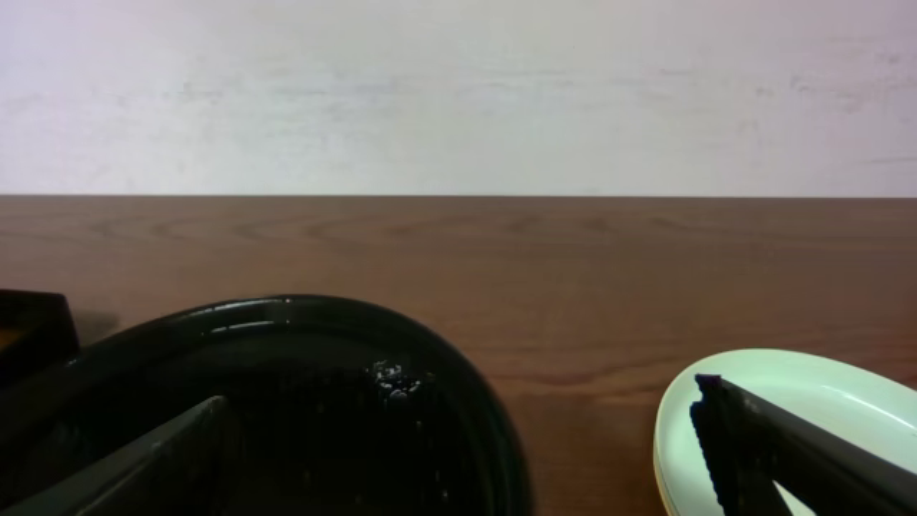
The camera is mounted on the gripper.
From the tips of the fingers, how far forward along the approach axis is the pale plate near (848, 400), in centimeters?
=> Around 14.9 cm.
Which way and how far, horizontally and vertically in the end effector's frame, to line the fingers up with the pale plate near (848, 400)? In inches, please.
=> Right: 9.4 in, down: 4.9 in.
